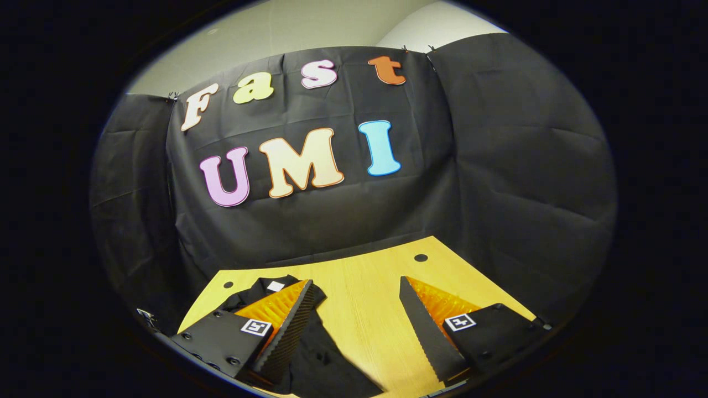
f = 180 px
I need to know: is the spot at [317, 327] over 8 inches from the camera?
Yes.
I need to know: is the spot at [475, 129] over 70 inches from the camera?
No.
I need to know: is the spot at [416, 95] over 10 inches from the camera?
Yes.
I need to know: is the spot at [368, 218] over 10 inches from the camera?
Yes.
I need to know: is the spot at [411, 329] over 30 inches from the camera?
No.
